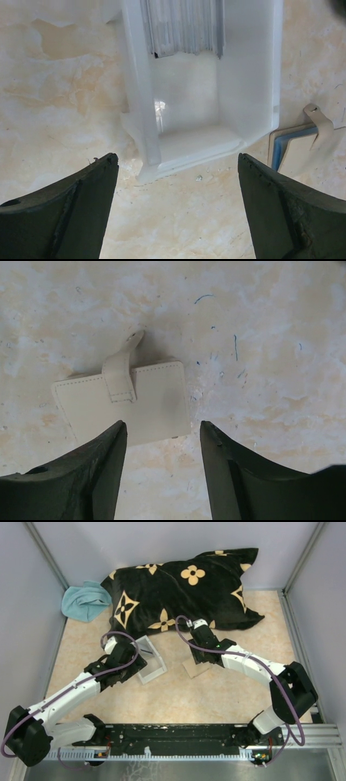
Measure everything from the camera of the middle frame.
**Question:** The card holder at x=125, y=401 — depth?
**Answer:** 0.192 m

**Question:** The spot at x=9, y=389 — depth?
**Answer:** 0.208 m

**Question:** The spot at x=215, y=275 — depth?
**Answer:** 0.209 m

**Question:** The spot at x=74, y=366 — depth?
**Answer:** 0.211 m

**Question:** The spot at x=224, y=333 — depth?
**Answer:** 0.220 m

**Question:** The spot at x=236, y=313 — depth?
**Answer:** 0.218 m

